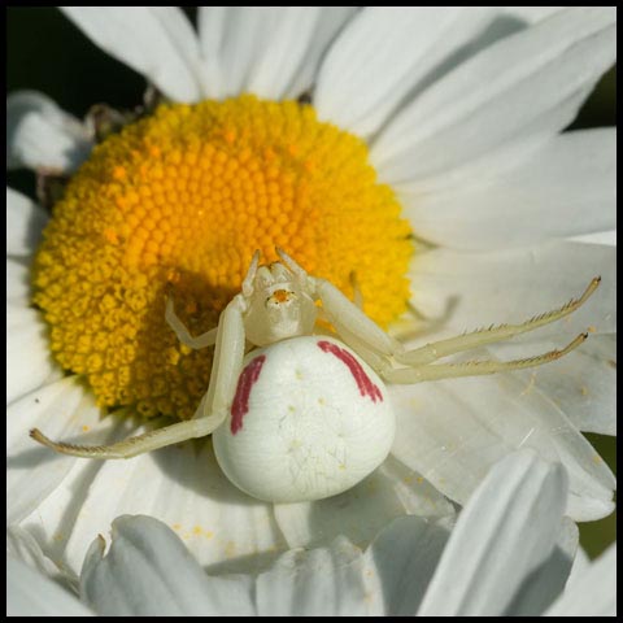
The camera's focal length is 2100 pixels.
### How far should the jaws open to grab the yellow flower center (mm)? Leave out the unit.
16

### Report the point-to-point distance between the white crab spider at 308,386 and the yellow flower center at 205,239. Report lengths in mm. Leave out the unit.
9

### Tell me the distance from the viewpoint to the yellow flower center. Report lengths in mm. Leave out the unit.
92

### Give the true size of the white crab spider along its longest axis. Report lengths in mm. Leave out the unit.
24

